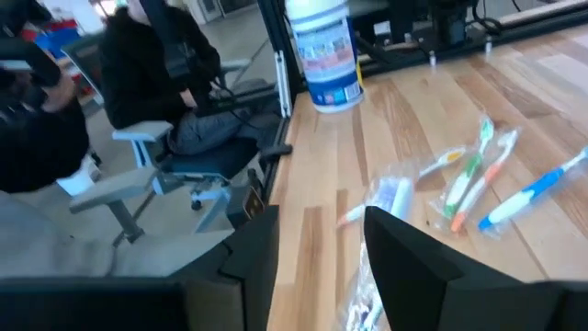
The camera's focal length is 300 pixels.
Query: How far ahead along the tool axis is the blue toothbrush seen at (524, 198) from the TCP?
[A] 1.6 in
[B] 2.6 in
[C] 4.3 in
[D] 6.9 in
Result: [D] 6.9 in
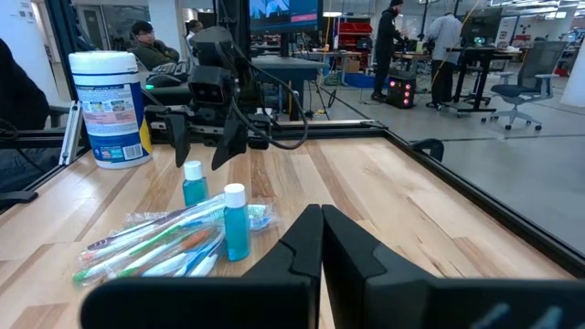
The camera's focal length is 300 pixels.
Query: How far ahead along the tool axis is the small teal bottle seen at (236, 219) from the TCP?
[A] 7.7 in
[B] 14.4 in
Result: [A] 7.7 in
